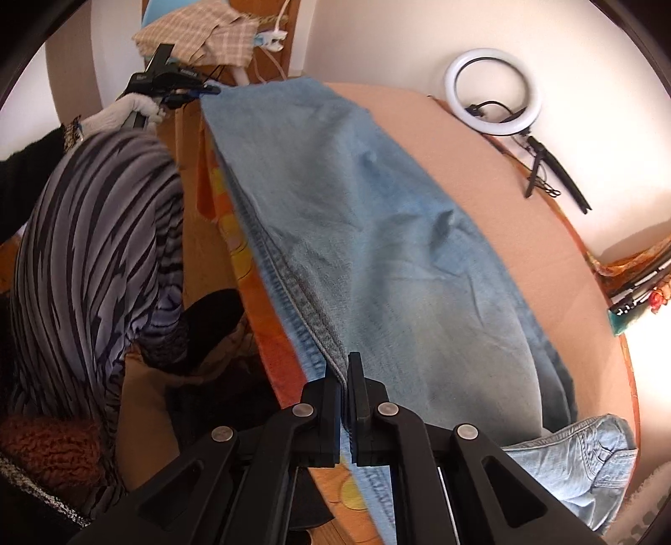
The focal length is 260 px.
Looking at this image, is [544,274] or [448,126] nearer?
[544,274]

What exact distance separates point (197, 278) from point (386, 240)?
0.604m

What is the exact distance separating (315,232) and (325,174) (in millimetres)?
79

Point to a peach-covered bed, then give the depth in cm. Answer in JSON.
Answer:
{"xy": [503, 184], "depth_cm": 35.7}

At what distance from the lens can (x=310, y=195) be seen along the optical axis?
217 mm

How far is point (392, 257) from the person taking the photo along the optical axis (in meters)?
0.208

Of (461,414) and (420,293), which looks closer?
(461,414)

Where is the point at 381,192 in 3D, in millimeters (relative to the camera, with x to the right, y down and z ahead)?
(46, -99, 249)

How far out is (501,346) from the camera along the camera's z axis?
18.4 cm

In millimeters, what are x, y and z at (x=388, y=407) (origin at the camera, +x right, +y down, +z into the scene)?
(17, 38, 76)

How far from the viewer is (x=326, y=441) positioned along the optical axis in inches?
2.67

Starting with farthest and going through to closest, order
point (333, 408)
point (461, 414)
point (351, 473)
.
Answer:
1. point (461, 414)
2. point (351, 473)
3. point (333, 408)

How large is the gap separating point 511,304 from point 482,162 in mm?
312

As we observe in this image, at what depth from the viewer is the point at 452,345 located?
0.183 meters

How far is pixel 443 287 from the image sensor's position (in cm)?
20.6

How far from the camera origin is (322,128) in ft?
0.936

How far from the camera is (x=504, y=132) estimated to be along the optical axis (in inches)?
16.13

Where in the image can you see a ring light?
[490,92]

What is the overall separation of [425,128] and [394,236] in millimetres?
334
